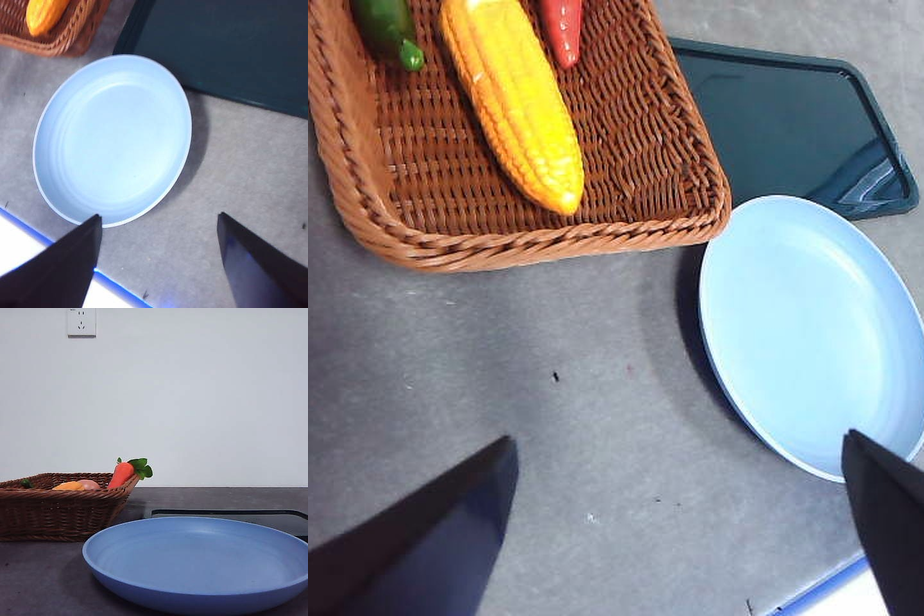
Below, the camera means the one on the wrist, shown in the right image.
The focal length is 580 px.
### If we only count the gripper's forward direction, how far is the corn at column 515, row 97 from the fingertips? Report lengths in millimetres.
207 millimetres

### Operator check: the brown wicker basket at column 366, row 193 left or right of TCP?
left

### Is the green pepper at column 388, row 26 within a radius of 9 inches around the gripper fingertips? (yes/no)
no

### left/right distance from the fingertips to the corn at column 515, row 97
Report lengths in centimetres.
left 8.5 centimetres

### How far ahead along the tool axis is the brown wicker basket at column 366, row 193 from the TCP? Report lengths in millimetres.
125 millimetres

